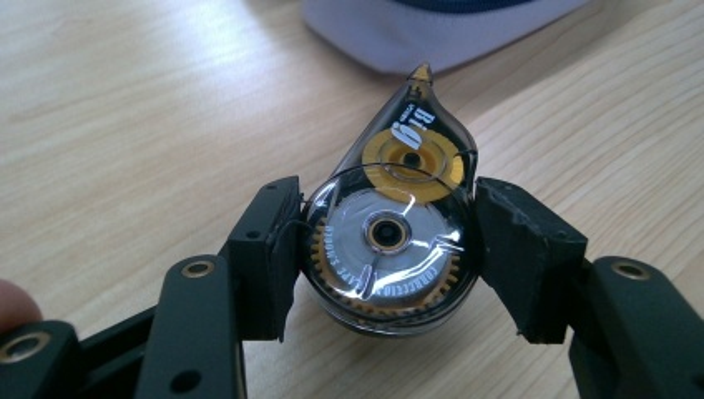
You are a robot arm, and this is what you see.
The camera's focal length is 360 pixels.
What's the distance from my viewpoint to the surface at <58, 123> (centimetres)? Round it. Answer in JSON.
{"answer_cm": 16}
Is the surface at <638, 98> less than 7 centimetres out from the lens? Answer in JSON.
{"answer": false}
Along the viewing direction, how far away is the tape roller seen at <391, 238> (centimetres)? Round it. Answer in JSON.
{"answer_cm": 9}
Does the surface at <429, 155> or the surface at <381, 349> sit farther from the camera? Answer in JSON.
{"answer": "surface at <381, 349>"}
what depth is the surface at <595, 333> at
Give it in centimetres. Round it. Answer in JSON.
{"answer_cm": 6}
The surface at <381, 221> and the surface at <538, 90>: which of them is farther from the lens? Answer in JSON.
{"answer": "surface at <538, 90>"}
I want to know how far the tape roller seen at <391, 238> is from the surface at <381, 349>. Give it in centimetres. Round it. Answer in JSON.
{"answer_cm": 5}
